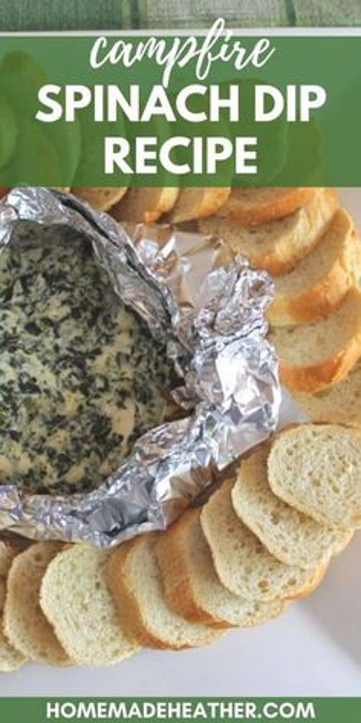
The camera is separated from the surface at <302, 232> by 1016 millimeters.
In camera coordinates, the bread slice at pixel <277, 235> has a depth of 1016 millimeters.
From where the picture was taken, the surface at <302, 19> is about 1024 millimeters away.
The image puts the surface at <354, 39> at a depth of 1022 millimeters.
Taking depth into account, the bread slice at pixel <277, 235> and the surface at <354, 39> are 116 millimeters apart.
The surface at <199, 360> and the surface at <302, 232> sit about 96 millimeters from each other.
